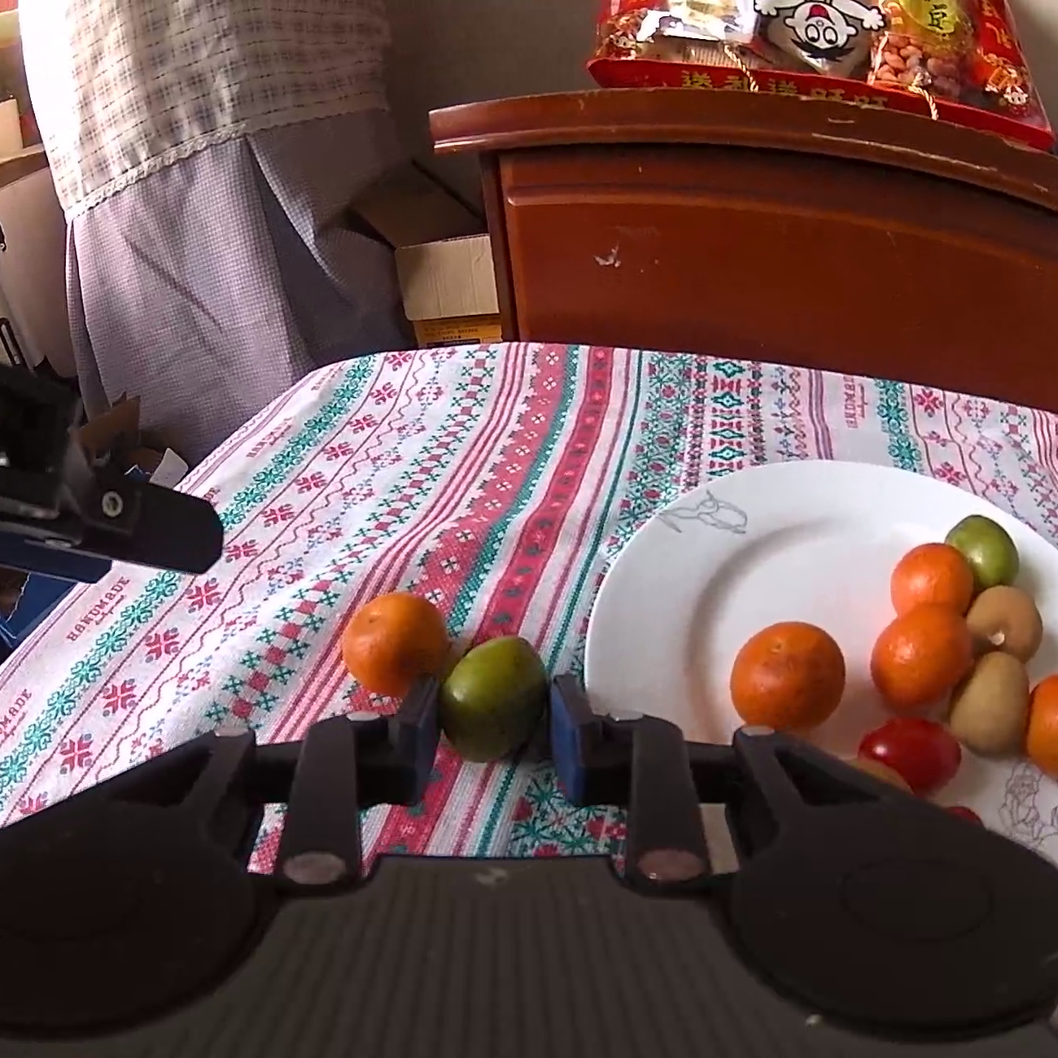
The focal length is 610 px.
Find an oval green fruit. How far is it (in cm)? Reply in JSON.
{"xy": [497, 688], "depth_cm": 13.4}
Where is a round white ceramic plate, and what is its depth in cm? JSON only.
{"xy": [754, 548], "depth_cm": 20.0}
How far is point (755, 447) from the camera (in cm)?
25.7
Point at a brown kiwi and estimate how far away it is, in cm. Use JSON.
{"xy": [990, 703], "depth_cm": 11.8}
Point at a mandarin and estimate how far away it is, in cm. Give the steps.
Location: (393, 640)
Edge pixels: (349, 670), (441, 616)
Size in the image = √((441 − 349)² + (670 − 616)²) = 107 px
Real size ≈ 3.2 cm
Depth = focal length × real size / size in the image = 610 × 3.2 / 107 = 18.2 cm
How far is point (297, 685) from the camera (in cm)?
18.9
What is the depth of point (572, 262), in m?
0.319
